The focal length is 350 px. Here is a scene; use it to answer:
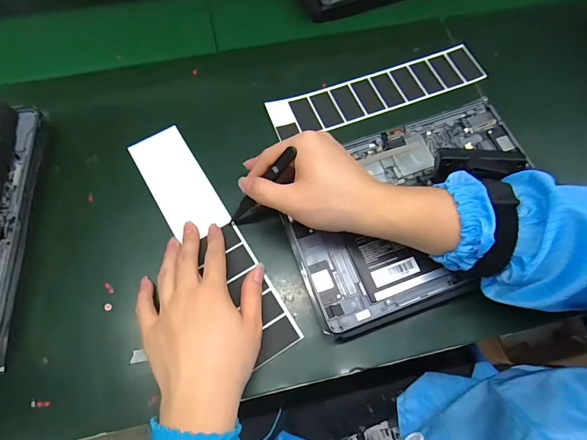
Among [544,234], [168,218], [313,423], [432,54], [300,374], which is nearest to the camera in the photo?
[544,234]

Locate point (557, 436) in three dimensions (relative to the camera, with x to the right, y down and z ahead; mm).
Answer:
(168, 138, 223)

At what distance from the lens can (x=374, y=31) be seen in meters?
0.459

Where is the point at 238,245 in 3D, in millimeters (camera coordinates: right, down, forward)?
(-55, 25, 346)

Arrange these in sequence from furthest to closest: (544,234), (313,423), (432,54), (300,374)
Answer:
(432,54)
(313,423)
(300,374)
(544,234)

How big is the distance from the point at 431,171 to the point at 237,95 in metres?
0.237

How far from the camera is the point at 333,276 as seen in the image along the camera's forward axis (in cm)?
31.3

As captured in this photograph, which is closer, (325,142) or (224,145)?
(325,142)

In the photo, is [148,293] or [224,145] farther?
[224,145]

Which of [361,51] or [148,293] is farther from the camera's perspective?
[361,51]

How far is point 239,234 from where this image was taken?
13.78 inches

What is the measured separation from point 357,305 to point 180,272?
0.157 m

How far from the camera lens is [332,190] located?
0.269 meters

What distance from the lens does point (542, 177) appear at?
26.0 cm

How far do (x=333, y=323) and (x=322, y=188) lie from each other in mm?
116

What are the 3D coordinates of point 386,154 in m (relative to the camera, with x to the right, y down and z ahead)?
(0.095, -0.068, 0.358)

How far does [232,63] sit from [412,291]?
0.325 m

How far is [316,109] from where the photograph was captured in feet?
1.336

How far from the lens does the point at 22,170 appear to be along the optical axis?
346 millimetres

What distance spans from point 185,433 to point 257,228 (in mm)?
183

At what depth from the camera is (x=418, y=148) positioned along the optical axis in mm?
360

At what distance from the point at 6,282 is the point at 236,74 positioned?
314 mm

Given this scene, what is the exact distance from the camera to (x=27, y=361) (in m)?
0.305
